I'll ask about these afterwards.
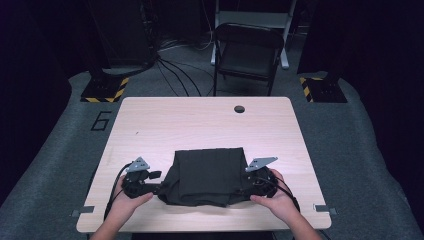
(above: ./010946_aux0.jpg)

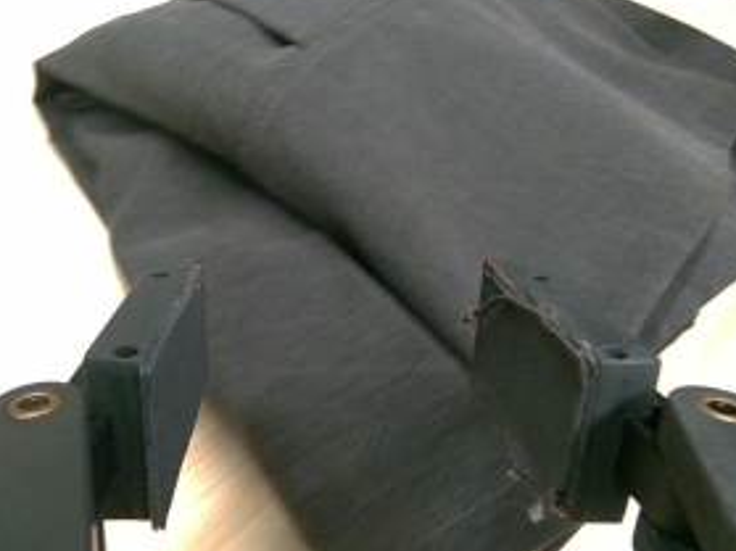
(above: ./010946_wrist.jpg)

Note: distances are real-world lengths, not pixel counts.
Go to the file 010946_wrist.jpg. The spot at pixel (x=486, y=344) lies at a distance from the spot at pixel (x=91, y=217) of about 5 inches.
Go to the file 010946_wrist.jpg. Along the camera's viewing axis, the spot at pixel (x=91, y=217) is 7 inches out.
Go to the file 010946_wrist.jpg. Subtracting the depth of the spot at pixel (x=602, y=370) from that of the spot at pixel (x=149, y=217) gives 4 inches.
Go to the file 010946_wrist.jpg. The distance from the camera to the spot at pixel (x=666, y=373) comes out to 9 inches.
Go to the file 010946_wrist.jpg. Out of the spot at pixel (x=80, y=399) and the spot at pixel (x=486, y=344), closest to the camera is the spot at pixel (x=80, y=399).
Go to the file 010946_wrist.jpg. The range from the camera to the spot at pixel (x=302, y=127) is 7 inches.
